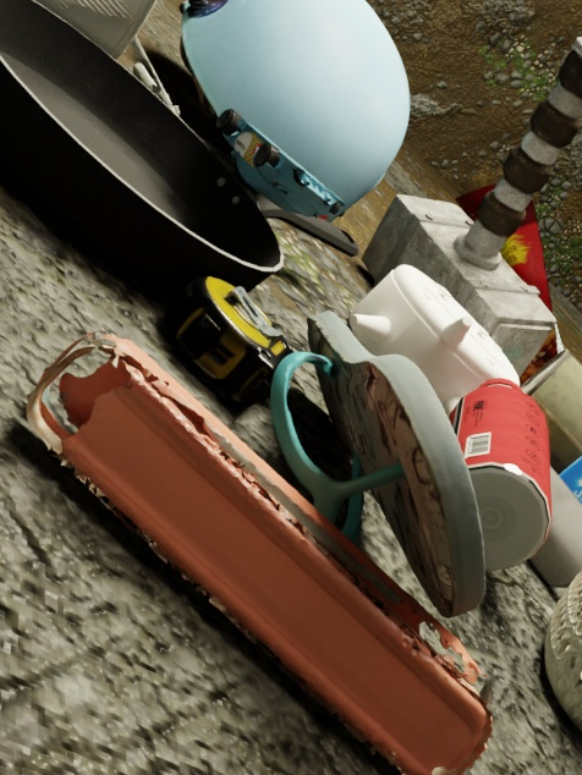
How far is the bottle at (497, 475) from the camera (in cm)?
65.1
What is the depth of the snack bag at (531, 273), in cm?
101.9
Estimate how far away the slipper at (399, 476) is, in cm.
46.9
